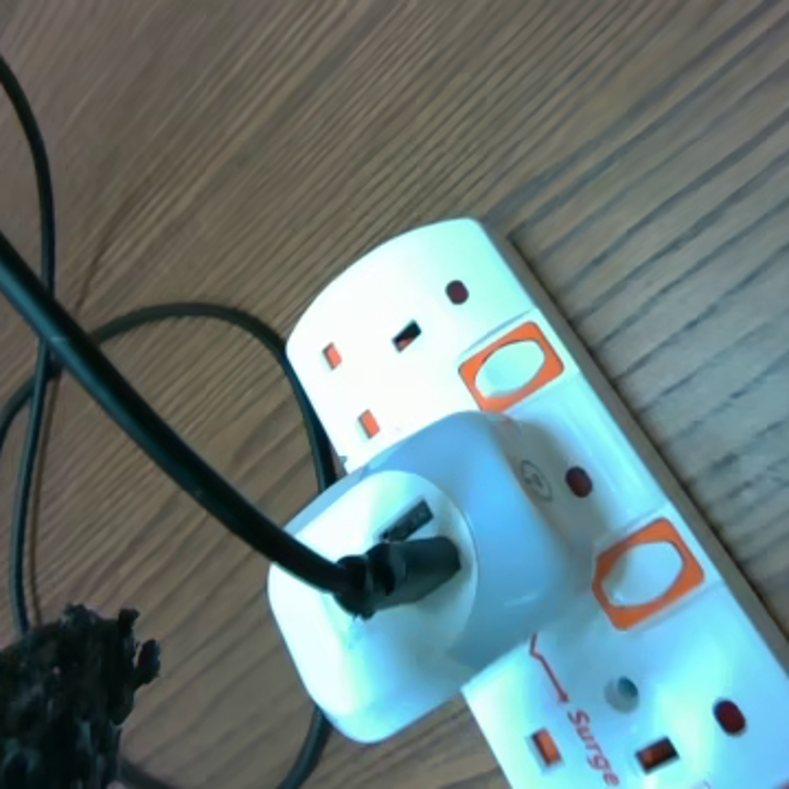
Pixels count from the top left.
Listing them right to left as the camera sees them, which should I name first, the white adapter or the orange switch?
The orange switch.
Suppose the image were accidentally flipped left-to-right. On which side of centre would the orange switch then be, right or left?
Left.
Would the white adapter be cut away before the middle if you cropped the photo bit by bit from its right side?
Yes.
